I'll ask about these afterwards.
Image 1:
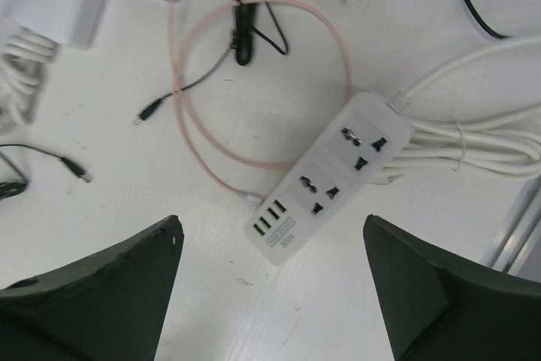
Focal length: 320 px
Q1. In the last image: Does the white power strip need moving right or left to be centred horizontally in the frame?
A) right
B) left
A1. B

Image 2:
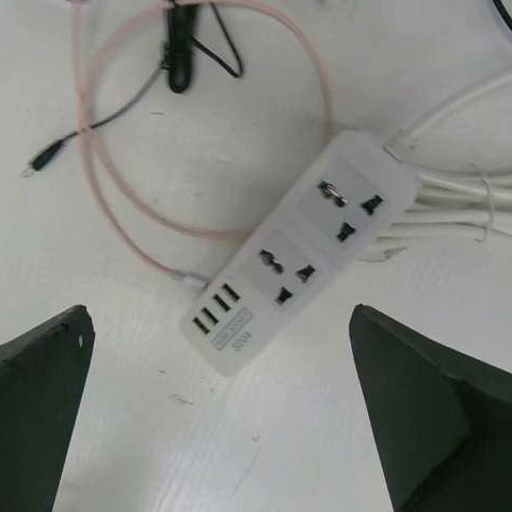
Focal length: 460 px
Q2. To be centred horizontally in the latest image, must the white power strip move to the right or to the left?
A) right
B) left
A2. B

